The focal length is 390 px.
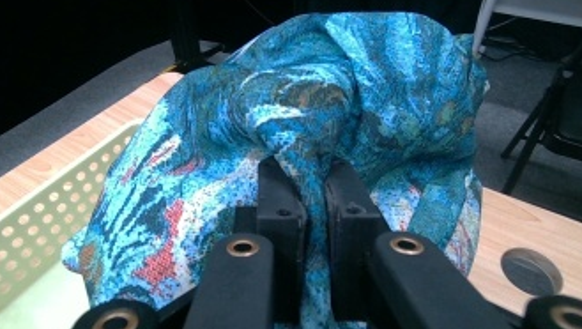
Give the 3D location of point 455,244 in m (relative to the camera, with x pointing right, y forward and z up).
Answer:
(0.050, 0.120, -0.024)

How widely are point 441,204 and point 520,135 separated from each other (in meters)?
1.277

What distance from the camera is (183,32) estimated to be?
1570 mm

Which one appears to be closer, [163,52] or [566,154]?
[566,154]

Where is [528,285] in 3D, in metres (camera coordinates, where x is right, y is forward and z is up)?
(0.212, 0.359, -0.109)

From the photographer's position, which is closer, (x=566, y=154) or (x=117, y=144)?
(x=117, y=144)

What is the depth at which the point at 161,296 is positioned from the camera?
8.5cm

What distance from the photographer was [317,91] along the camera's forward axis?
94 millimetres

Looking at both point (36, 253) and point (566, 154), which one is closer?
point (36, 253)

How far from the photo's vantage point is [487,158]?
143.5 centimetres

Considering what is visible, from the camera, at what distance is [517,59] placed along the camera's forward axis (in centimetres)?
192.6

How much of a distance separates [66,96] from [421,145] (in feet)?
5.811

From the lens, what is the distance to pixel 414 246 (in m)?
0.072

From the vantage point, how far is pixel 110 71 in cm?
172.9

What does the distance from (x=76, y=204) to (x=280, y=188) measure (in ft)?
1.132

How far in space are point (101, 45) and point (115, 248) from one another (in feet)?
5.730

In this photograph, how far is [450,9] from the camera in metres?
1.965
